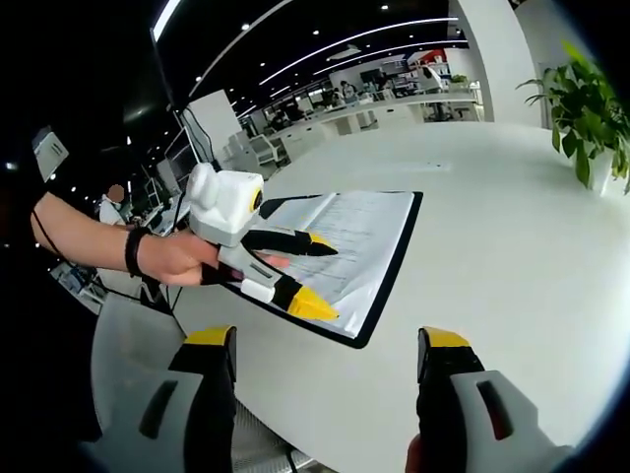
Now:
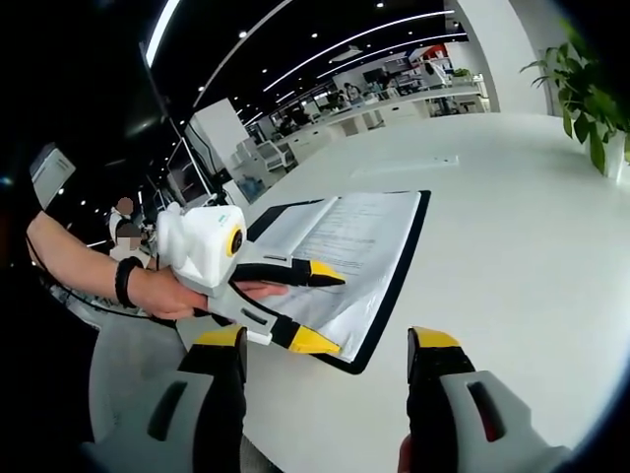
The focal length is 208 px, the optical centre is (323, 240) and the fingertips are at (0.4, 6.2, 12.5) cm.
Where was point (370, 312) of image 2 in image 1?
[370, 297]
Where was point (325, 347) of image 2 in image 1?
[326, 311]
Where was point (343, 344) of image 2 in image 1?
[346, 322]
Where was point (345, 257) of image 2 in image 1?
[344, 246]
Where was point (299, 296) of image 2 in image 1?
[303, 277]
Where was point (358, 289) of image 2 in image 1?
[357, 275]
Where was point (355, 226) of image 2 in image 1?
[353, 220]
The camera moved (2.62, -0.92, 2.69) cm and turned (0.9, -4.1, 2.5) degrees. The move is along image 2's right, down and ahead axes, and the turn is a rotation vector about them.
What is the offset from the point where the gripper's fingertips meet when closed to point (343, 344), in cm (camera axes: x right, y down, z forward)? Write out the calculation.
In image 1: (346, 322)
Lens distortion: small
Without the rotation = (346, 322) rotated by (-0.9, 4.1, -2.5) degrees = (365, 325)
Parallax in x = 365 - 343 = 22 px
Pixels from centre = 365 - 323 = 42 px
Depth = (focal length · move right - pixels from centre · move ahead) / parallax = (208 · 2.62 - 42 · 2.69) / 22 = (544.96 - 112.98) / 22 = 431.98 / 22 = 19.6 cm
Right of the camera ≈ 2.1 cm
Down from the camera ≈ 10.7 cm
From the fingertips = (right, down, depth) - fingertips = (2.1, 10.7, 19.6) - (0.4, 6.2, 12.5) = (1.7, 4.5, 7.1) cm
Is that point where the fingertips would close? no
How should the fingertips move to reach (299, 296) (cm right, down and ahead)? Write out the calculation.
In image 1: (303, 277)
Lens distortion: small
Without the rotation = (303, 277) rotated by (-0.9, 4.1, -2.5) degrees = (320, 281)
Parallax in x = 320 - 299 = 21 px
Pixels from centre = 320 - 323 = -3 px
Depth = (focal length · move right - pixels from centre · move ahead) / parallax = (208 · 2.62 - (-3) · 2.69) / 21 = (544.96 - (-8.07)) / 21 = 553.03 / 21 = 26.3 cm
Right of the camera = (x - centre x) · depth / focal length = (299 - 323) · 26.3 / 208 = -3.0 cm
Down from the camera = (y - centre y) · depth / focal length = (296 - 240) · 26.3 / 208 = 7.1 cm
From the fingertips = (right, down, depth) - fingertips = (-3.0, 7.1, 26.3) - (0.4, 6.2, 12.5) = (-3.4, 0.9, 13.8) cm
Is that point where the fingertips would close? no
